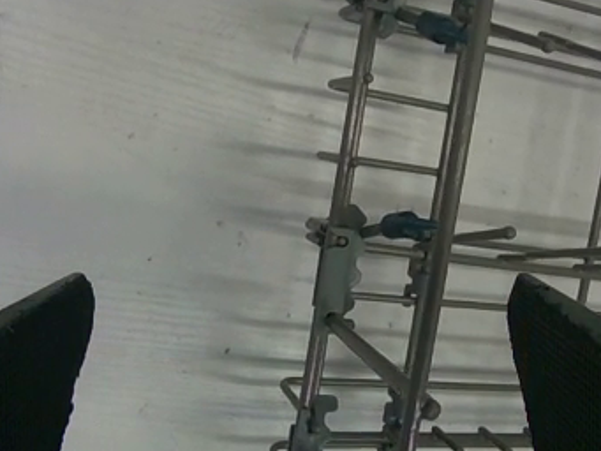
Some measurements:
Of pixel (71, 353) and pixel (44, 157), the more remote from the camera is pixel (44, 157).
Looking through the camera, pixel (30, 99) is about 28.5cm away.
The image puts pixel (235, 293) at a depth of 32.2cm.
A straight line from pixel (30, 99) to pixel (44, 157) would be 2.4cm long.
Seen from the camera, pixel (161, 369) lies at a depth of 31.9cm.
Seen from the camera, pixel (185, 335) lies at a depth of 31.9cm.
